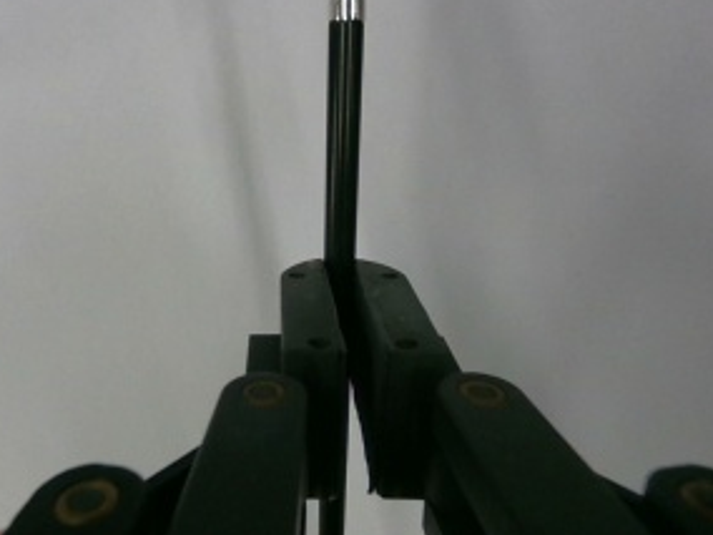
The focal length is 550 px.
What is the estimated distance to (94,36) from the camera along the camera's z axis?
0.530 ft

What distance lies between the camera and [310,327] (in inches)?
3.12

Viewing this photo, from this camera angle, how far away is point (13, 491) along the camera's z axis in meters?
0.166

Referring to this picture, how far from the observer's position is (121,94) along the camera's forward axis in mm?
161

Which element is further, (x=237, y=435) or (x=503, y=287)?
(x=503, y=287)

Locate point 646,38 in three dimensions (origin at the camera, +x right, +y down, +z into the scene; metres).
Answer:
(0.074, -0.059, 0.149)

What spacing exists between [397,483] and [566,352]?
0.089 m

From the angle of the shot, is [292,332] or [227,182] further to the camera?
[227,182]

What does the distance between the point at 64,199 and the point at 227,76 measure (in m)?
0.065

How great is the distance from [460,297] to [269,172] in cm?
6.5

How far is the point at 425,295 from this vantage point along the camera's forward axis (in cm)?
15.4

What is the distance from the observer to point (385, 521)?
0.512 ft

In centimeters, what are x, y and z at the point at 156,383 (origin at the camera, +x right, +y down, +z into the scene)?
(-6.1, 3.5, 16.1)

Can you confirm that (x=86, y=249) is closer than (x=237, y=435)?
No

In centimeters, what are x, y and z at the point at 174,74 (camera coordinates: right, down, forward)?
(-5.5, -5.9, 16.0)

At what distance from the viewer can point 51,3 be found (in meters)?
0.163

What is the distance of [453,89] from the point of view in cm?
15.3

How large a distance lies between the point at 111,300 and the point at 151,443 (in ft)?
0.151

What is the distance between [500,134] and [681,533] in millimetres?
115

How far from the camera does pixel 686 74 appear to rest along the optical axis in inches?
5.85
